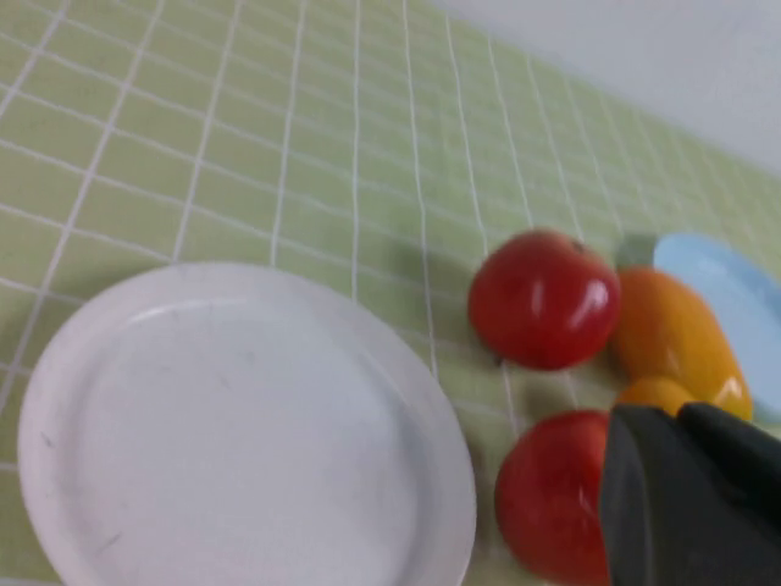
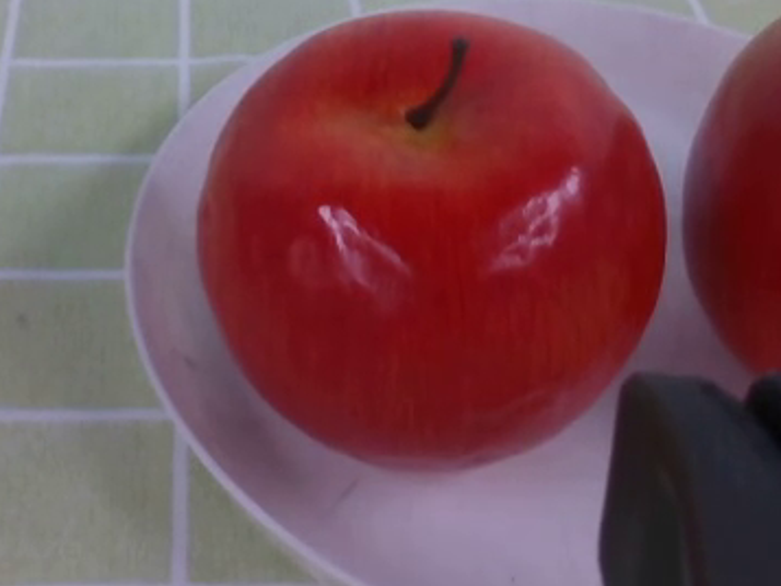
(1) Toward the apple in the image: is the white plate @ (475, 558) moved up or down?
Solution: up
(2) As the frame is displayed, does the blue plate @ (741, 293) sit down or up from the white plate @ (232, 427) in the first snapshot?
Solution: up
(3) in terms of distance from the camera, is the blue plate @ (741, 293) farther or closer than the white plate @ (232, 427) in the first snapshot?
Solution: farther
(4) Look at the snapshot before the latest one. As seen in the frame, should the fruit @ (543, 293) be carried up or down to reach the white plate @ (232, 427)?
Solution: down
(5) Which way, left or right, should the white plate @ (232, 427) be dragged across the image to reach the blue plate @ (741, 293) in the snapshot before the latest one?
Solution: right
